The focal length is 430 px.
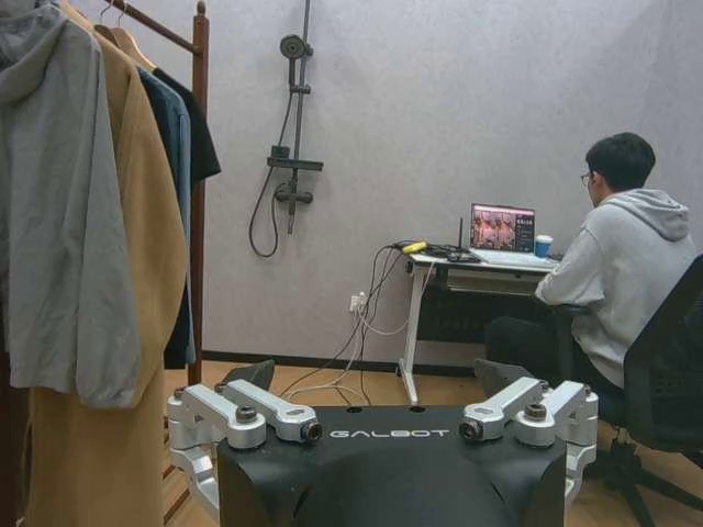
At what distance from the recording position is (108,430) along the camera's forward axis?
784mm

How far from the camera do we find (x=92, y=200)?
2.190ft

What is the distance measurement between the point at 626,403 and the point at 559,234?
1.350 meters

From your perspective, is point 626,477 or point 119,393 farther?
point 626,477

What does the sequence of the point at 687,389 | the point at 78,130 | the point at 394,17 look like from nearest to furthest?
the point at 78,130
the point at 687,389
the point at 394,17

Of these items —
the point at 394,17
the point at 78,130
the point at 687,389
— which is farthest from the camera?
the point at 394,17

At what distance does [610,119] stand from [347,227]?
4.892 ft

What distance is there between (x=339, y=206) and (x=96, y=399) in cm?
171.1

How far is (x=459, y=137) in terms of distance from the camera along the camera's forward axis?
2.234m

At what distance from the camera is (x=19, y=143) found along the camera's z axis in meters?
0.694

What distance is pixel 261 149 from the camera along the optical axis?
7.209 feet

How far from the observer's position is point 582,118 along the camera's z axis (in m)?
2.242

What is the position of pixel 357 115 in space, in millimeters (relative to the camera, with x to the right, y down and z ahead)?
(19, -780, 2190)

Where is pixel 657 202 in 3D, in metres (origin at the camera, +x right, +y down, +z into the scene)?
(0.928, -0.205, 1.310)

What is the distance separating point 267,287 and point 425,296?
84.0cm

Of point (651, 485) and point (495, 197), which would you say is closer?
point (651, 485)

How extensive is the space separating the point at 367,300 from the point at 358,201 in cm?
53.5

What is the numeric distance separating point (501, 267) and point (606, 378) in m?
0.633

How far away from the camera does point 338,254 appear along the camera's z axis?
7.597ft

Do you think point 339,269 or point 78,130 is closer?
point 78,130

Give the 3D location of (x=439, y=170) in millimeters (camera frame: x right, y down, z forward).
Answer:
(451, -517, 2261)

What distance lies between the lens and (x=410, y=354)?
2.166 metres

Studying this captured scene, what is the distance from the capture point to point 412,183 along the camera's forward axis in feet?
7.436
